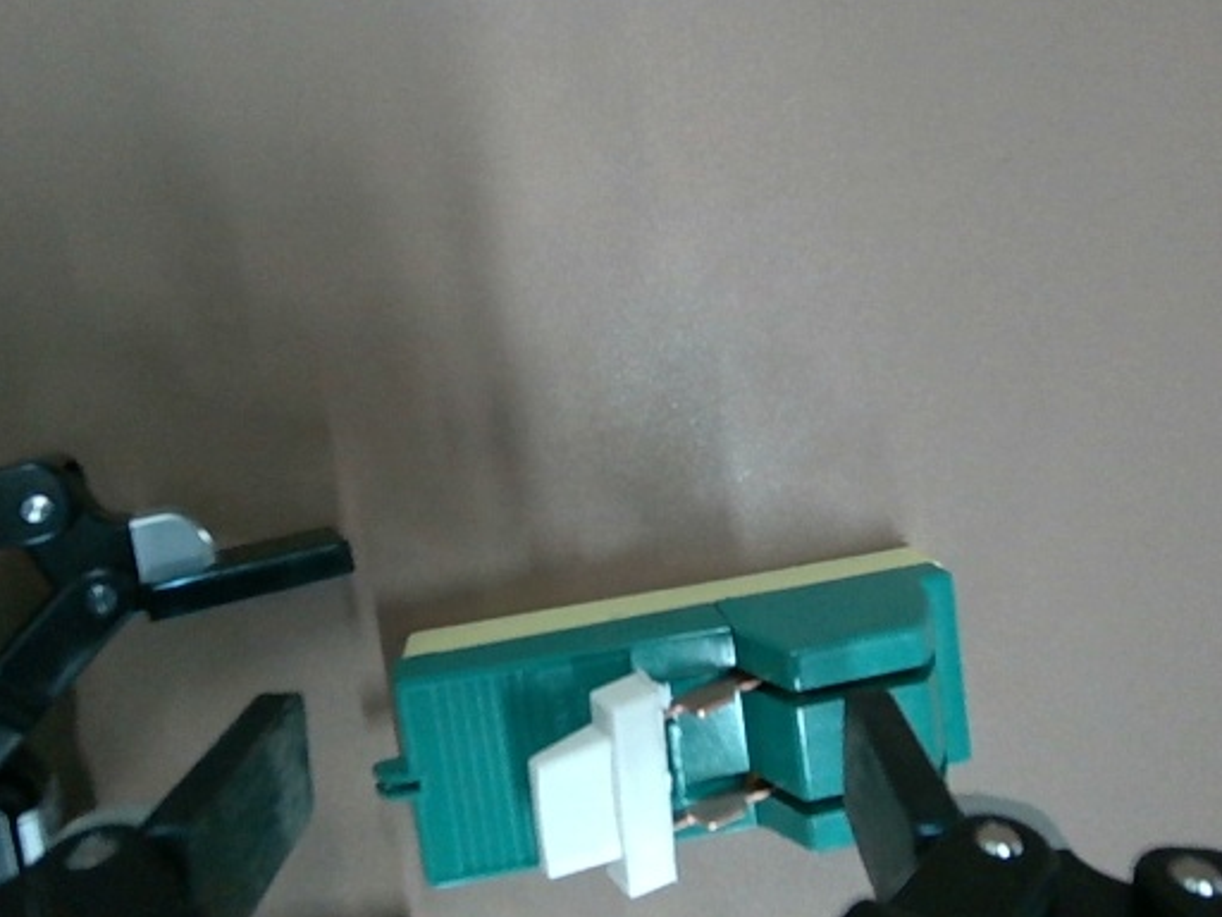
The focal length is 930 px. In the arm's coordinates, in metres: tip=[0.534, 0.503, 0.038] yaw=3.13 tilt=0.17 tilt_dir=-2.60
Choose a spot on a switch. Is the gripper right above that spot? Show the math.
Switch: at (495, 760)
Where the gripper would land: (573, 719)
Error right in the image ~ -0.014 m
Error up in the image ~ -0.012 m
Image right, in the arm's axes = (cos(yaw), sin(yaw)) = (cos(3.13), sin(3.13)) = (-1.000, 0.012)
Image up, in the arm's axes = (-sin(yaw), cos(yaw)) = (-0.012, -1.000)
Move = error right * image right + error up * image up = -0.014 * (-1.000, 0.012) + (-0.012) * (-0.012, -1.000) = (0.014, 0.012) m
New position = tip + move = (0.534, 0.503) + (0.014, 0.012) = (0.548, 0.515) m
Length of the move = sqrt(0.014**2 + 0.012**2) = 0.018 m
Lined up (within 0.02 m)? 0.018 < 0.02, so yes
